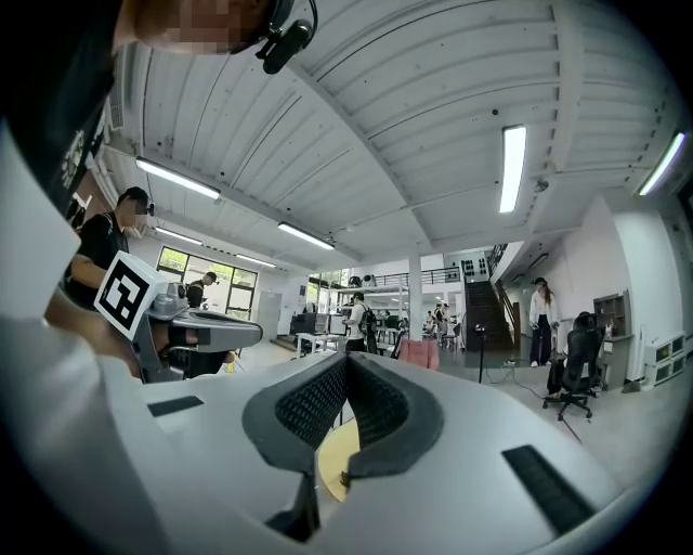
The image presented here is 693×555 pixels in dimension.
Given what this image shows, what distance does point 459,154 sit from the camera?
4.437ft

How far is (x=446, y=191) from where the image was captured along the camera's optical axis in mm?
1934

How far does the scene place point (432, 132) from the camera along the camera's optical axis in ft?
3.94

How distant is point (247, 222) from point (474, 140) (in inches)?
157.21

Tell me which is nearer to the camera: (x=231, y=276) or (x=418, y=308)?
(x=418, y=308)

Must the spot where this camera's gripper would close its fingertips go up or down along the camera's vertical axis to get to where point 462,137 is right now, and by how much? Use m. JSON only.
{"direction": "up", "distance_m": 1.397}

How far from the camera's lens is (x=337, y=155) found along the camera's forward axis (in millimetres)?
1623

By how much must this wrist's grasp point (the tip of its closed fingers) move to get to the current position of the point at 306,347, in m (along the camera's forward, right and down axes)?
(3.537, -0.965, 1.705)

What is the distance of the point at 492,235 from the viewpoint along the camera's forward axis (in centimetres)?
256.7

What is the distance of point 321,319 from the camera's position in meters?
3.50

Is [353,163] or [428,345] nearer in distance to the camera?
[353,163]

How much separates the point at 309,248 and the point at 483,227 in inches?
159.57

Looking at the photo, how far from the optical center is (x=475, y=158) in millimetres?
1339

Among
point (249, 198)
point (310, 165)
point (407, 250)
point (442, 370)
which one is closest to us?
point (310, 165)

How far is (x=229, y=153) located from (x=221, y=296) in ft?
16.86

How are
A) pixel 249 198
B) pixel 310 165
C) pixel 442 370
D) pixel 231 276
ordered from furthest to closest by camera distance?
pixel 231 276 > pixel 442 370 > pixel 249 198 > pixel 310 165

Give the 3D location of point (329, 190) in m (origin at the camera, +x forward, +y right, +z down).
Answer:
(2.197, -0.262, -1.182)

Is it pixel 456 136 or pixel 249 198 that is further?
pixel 249 198

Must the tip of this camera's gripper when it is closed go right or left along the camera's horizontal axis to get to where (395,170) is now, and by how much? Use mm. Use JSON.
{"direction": "right", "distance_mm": 581}

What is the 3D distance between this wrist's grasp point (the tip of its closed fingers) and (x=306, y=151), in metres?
2.08

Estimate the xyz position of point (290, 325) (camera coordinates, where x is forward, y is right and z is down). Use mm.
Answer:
(5577, -2054, 1886)

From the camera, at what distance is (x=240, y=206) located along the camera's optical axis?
2275 millimetres

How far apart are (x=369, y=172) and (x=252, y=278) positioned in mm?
5427

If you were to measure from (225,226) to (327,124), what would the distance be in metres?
3.35

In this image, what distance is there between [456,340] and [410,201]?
14.065ft

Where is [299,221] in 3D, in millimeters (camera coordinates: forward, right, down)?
(3082, -954, -1009)

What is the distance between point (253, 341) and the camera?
17.1 cm
